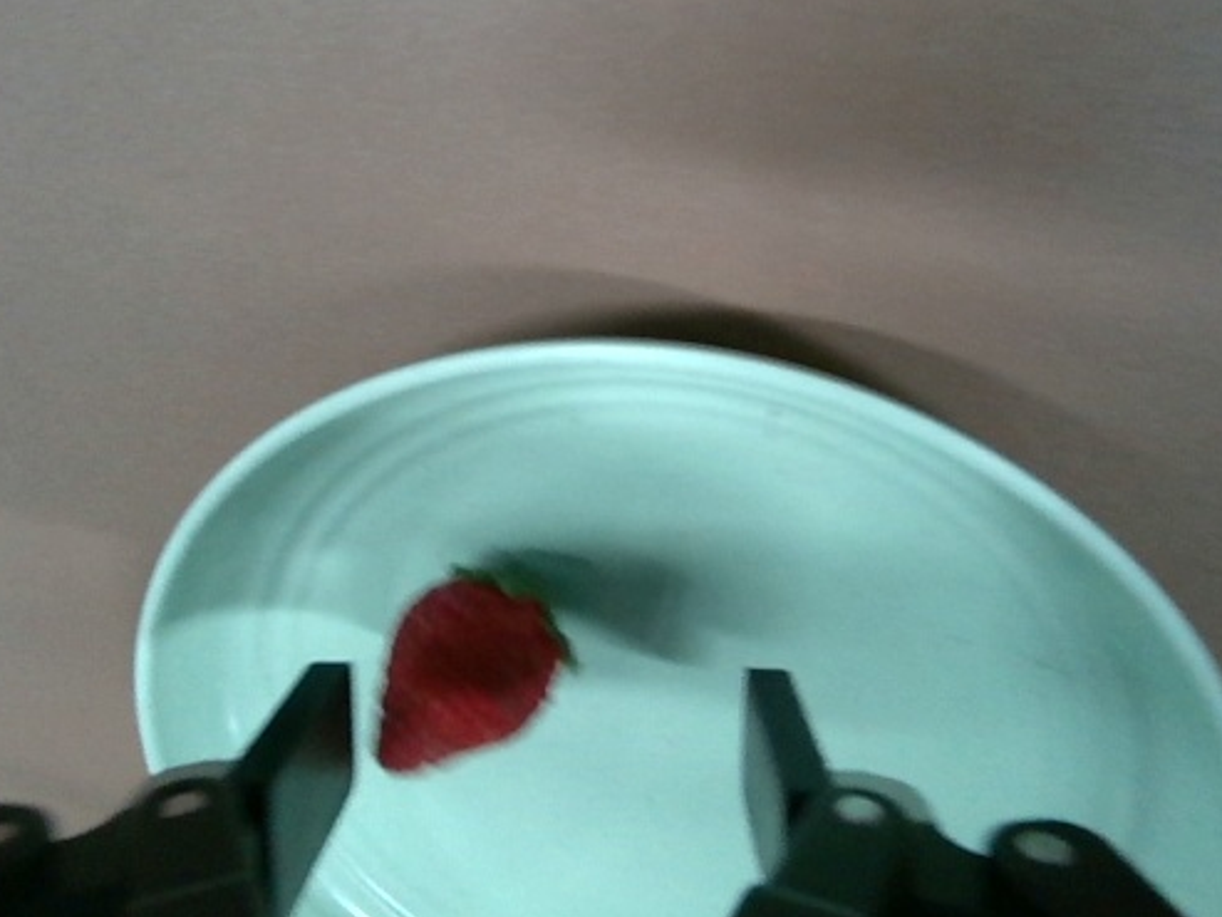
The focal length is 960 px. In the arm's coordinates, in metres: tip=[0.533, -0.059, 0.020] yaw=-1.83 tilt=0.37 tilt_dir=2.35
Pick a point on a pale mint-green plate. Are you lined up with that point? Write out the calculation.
Pale mint-green plate: at (729, 509)
Where the gripper would land: (576, 657)
Error right in the picture ≈ 0.028 m
Error up in the picture ≈ 0.038 m
Picture right, in the arm's axes = (cos(yaw), sin(yaw)) = (cos(-1.83), sin(-1.83)) = (-0.256, -0.967)
Picture up, in the arm's axes = (-sin(yaw), cos(yaw)) = (0.967, -0.256)
Move = error right × picture right + error up × picture up = 0.028 × (-0.256, -0.967) + 0.038 × (0.967, -0.256) = (0.030, -0.037) m
Goal = tip + move = (0.533, -0.059) + (0.030, -0.037) = (0.563, -0.096) m
Length of the move = √(0.030² + (-0.037)²) = 0.048 m
Lined up (within 0.02 m)? 0.048 ≥ 0.02, so no
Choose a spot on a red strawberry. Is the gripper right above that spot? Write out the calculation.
Red strawberry: at (482, 650)
Where the gripper would land: (576, 657)
Error right in the picture ≈ -0.008 m
Error up in the picture ≈ 0.023 m
Picture right, in the arm's axes = (cos(yaw), sin(yaw)) = (cos(-1.83), sin(-1.83)) = (-0.256, -0.967)
Picture up, in the arm's axes = (-sin(yaw), cos(yaw)) = (0.967, -0.256)
Move = error right × picture right + error up × picture up = -0.008 × (-0.256, -0.967) + 0.023 × (0.967, -0.256) = (0.024, 0.002) m
Goal = tip + move = (0.533, -0.059) + (0.024, 0.002) = (0.557, -0.057) m
Length of the move = √(0.024² + 0.002²) = 0.024 m
Lined up (within 0.02 m)? 0.024 ≥ 0.02, so no
